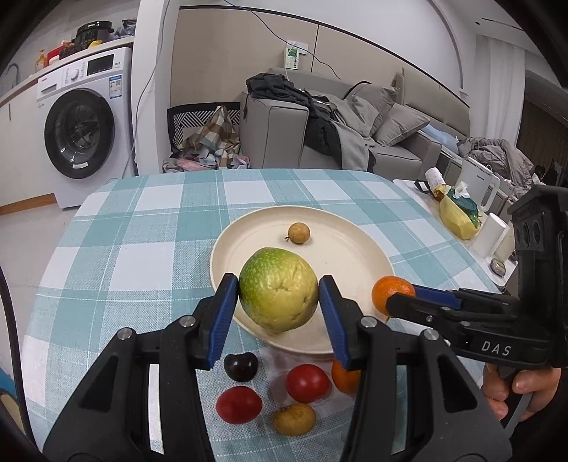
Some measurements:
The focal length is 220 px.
[request] Estimate the camera's range to the point at [401, 130].
[reply] 1.21 m
[request] What distance separates the point at [381, 51] from the camera?
[reply] 1.31 m
[request] How far is the point at [364, 74] from where the picture was taken?
[reply] 1.43 m
[request] How far is the point at [364, 74] from the point at [381, 51]?
[reply] 0.32 m
[request] Please report the distance between the lens and the point at [94, 245].
[reply] 0.21 m
[request] Let me know the depth of the point at [317, 350].
[reply] 0.14 m
